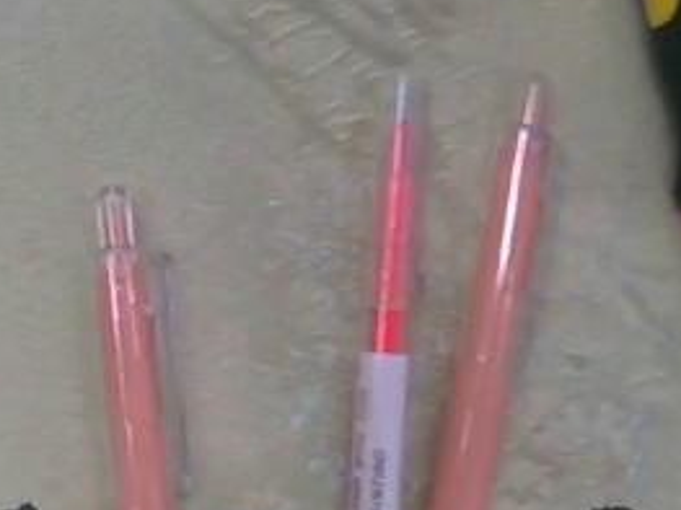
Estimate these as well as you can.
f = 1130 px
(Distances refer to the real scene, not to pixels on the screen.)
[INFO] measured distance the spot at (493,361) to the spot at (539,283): 0.9 inches
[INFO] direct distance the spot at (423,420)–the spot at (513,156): 2.2 inches
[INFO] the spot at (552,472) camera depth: 9.1 inches
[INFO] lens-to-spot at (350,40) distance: 8.8 inches
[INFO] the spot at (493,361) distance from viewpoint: 8.6 inches
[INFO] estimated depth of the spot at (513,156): 8.9 inches
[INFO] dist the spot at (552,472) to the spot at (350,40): 3.8 inches
